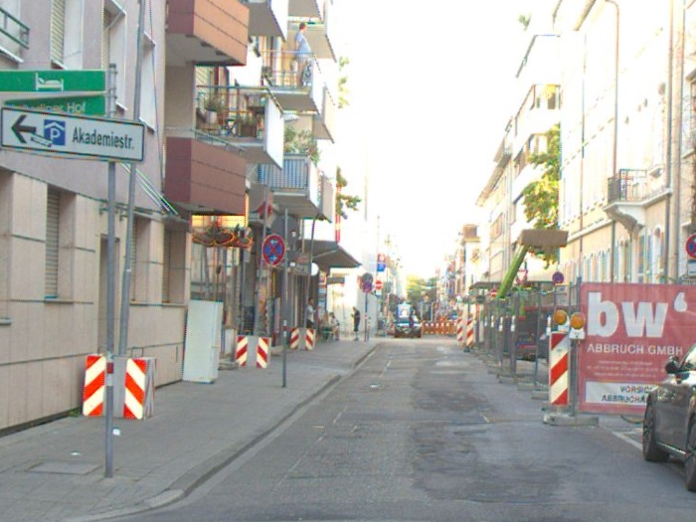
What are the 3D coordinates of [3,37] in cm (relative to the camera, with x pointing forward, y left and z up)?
(1787, 376, 233)

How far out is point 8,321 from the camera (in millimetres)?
17553

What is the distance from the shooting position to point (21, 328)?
18084 millimetres

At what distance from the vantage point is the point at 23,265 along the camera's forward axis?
59.4ft

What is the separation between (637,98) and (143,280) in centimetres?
2945

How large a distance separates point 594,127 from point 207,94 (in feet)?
110

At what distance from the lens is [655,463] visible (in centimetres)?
1656

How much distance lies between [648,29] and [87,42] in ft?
107

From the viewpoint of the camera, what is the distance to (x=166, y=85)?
31157 millimetres

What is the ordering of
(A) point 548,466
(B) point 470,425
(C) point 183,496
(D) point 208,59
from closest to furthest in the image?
(C) point 183,496 < (A) point 548,466 < (B) point 470,425 < (D) point 208,59

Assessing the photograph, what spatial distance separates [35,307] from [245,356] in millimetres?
21652

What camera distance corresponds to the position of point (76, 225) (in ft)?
69.1

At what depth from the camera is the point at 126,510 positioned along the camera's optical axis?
12649 millimetres

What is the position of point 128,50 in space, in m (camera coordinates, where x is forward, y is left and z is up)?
(24.22, 3.26, 2.98)

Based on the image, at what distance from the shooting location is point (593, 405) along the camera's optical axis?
22.6 m

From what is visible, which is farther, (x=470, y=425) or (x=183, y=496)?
(x=470, y=425)

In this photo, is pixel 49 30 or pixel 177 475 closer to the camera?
pixel 177 475

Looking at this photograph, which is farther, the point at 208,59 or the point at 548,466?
the point at 208,59

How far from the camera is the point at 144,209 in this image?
2584 cm

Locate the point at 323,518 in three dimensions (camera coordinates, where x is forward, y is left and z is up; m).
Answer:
(11.95, 0.18, -1.83)

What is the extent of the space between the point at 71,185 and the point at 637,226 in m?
33.5

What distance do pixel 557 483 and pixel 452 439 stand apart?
495 centimetres

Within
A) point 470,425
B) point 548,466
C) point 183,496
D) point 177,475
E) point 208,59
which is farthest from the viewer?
point 208,59
